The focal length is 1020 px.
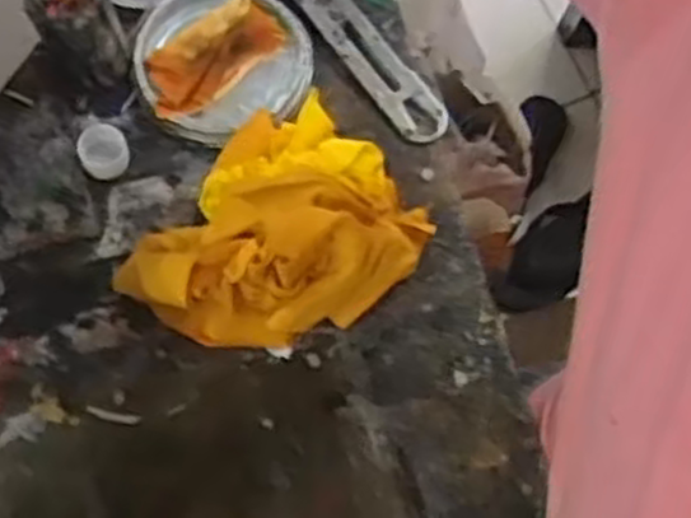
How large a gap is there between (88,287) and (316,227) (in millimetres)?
150

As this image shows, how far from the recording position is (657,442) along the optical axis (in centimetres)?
32.3

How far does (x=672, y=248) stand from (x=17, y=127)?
421 millimetres

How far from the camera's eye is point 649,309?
31.9 cm

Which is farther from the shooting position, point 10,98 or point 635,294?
point 10,98

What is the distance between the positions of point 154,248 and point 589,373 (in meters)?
0.282

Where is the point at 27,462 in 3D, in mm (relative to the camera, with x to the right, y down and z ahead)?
(-166, 107, 545)

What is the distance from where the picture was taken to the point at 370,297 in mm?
563

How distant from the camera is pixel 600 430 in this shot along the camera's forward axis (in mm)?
359

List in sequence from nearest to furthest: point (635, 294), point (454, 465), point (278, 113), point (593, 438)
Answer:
point (635, 294) → point (593, 438) → point (454, 465) → point (278, 113)

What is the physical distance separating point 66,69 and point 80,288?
0.130 meters

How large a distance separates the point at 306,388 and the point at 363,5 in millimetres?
244

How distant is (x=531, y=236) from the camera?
1.417m

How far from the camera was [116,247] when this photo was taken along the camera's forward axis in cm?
59.2

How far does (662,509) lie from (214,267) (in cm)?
28.0

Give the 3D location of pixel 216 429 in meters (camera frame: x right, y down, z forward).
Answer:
(-0.069, 0.092, 0.553)

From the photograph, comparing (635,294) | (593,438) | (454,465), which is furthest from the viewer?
(454,465)

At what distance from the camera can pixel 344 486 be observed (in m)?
0.539

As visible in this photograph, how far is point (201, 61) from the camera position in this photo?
61.1 centimetres

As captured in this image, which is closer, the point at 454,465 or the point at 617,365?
the point at 617,365

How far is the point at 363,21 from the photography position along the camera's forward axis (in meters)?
0.632

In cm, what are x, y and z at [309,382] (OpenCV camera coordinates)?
(-1.9, 6.8, 56.2)

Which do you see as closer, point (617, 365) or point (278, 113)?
point (617, 365)
